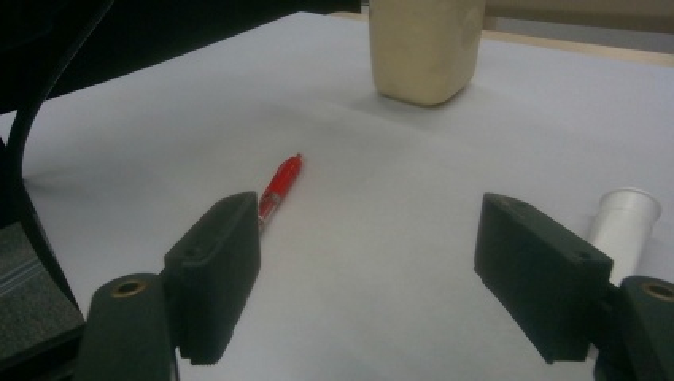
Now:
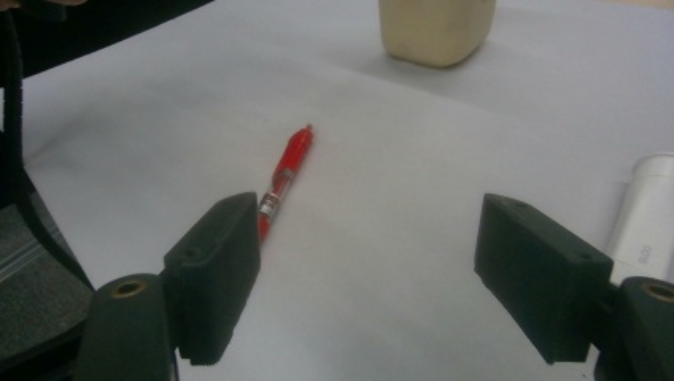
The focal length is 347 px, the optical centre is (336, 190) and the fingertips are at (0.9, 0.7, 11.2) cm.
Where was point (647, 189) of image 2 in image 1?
[610, 220]
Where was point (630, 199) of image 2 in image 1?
[595, 229]
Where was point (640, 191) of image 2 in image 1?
[604, 222]
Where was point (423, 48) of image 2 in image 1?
[411, 87]
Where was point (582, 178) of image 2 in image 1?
[553, 210]
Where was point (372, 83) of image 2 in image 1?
[362, 118]
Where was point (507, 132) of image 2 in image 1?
[486, 165]
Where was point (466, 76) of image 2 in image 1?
[451, 115]
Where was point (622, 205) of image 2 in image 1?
[589, 236]
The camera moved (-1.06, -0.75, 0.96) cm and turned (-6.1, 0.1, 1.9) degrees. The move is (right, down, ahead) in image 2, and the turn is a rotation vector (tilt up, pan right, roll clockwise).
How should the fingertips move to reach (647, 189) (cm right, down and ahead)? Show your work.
Same point in image 1: (610, 220)
Lens distortion: small
With the camera's turn undone = (610, 220) rotated by (6.1, -0.1, -1.9) degrees = (609, 174)
Shift in x = 609 - 647 = -38 px
Pixels from centre = 609 - 336 = 273 px
Depth = (focal length * move right - pixels from centre * move ahead) / shift = (347 * (-1.06) - 273 * 0.96) / (-38) = (-367.82 - 262.08) / (-38) = -629.9 / (-38) = 16.6 cm
Right of the camera: about 15.1 cm
Down from the camera: about 0.0 cm
Offset = (right, down, depth) - fingertips = (15.1, 0.0, 16.6) - (0.9, 0.7, 11.2) = (14.2, -0.7, 5.4) cm
Between the fingers? no
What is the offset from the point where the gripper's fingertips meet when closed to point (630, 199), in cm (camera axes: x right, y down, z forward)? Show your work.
Same point in image 1: (595, 229)
Lens distortion: small
With the camera's turn undone = (595, 229) rotated by (6.1, -0.1, -1.9) degrees = (593, 183)
Shift in x = 593 - 630 = -37 px
Pixels from centre = 593 - 336 = 257 px
Depth = (focal length * move right - pixels from centre * move ahead) / shift = (347 * (-1.06) - 257 * 0.96) / (-37) = (-367.82 - 246.72) / (-37) = -614.54 / (-37) = 16.6 cm
Right of the camera = (x - centre x) * depth / focal length = (630 - 336) * 16.6 / 347 = 14.1 cm
Down from the camera = (y - centre y) * depth / focal length = (199 - 190) * 16.6 / 347 = 0.4 cm
Offset = (right, down, depth) - fingertips = (14.1, 0.4, 16.6) - (0.9, 0.7, 11.2) = (13.2, -0.3, 5.4) cm
Between the fingers? no
